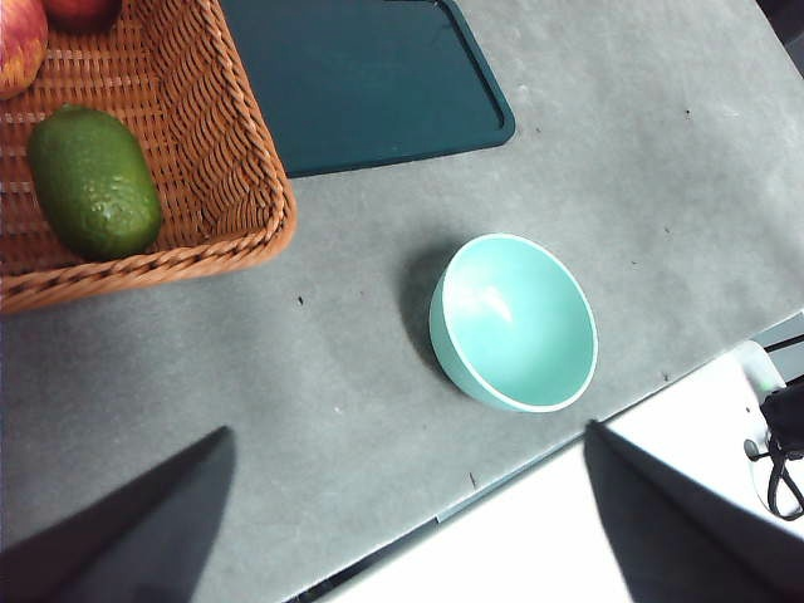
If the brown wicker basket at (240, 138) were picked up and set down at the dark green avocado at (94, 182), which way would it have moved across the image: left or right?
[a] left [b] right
[a]
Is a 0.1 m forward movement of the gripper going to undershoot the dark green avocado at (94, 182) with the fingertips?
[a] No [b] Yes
[b]
